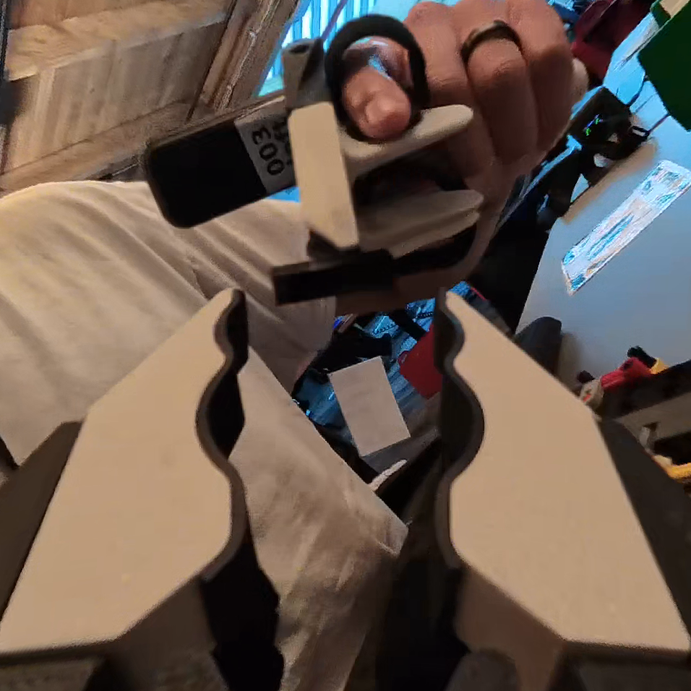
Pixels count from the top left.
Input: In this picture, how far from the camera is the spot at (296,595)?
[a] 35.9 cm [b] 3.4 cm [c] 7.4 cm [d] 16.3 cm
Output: a
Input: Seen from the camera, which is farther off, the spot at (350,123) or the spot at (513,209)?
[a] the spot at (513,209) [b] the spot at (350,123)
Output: a
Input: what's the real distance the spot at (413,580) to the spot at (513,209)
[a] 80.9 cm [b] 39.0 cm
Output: a
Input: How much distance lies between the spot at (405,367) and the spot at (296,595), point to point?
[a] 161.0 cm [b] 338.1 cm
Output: b
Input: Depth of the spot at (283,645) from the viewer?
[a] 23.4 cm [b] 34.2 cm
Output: b
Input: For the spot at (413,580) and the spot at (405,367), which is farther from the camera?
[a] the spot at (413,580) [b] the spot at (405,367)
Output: b
